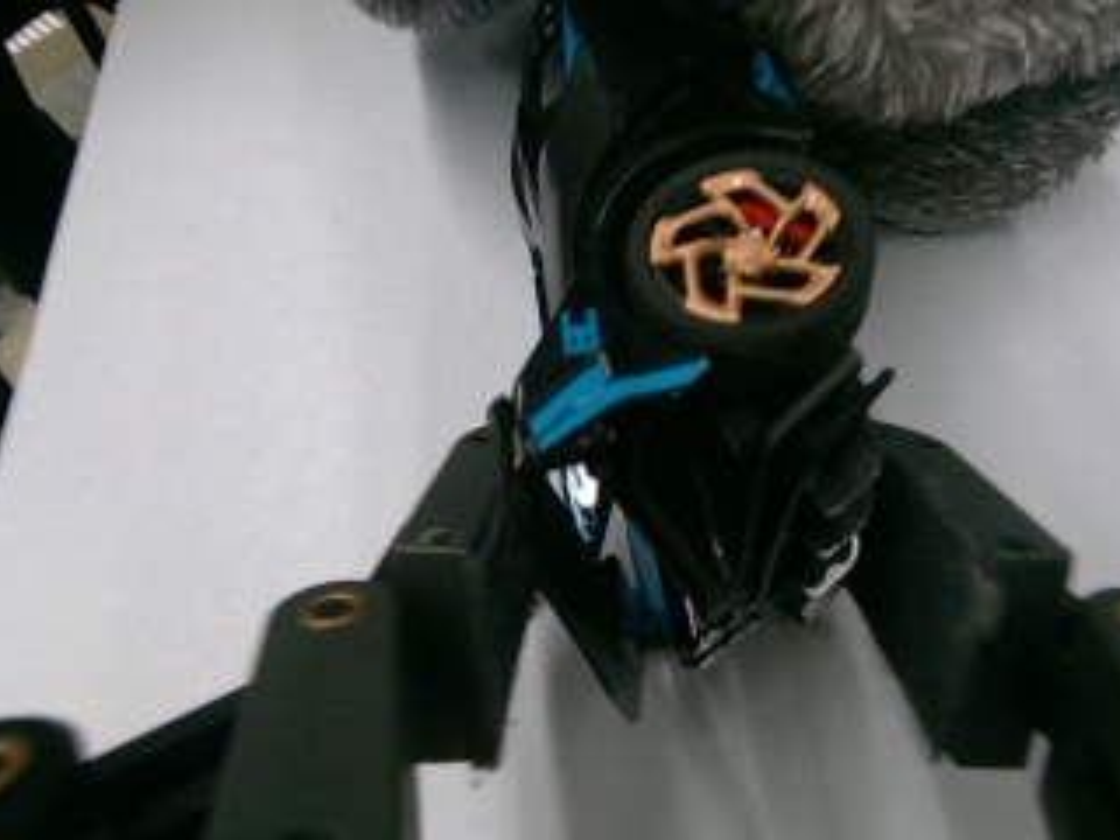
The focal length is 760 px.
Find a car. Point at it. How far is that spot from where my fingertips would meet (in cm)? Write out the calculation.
Where the fingertips would meet: pixel (678, 478), depth: about 11.2 cm
Car: pixel (694, 397), depth: about 7.4 cm
Ahead = object depth - fingertip depth = 7.4 - 11.2 = -3.8 cm
Right of the fingertips: about -0.1 cm
Down from the fingertips: about -1.1 cm
Straight-line distance = sqrt(ahead^2 + right^2 + down^2) = sqrt((-3.8)^2 + (-0.1)^2 + (-1.1)^2) = 4.0 cm
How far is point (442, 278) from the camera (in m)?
0.15
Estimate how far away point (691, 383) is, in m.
0.07
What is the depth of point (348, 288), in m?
0.15
